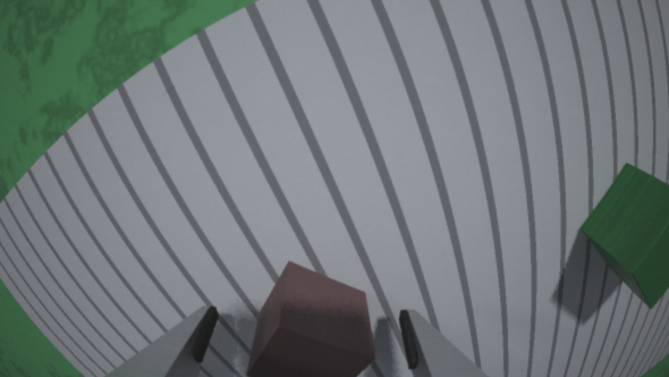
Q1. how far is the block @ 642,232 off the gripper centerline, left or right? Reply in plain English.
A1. From here, 13.5 cm to the right.

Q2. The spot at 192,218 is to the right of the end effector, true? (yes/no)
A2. No

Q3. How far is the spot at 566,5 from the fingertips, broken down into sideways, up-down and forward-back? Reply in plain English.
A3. Looks like 9.6 cm to the right, 11.1 cm up and 2.7 cm forward.

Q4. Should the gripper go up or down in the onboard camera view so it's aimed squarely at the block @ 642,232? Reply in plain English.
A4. Move the hand up.

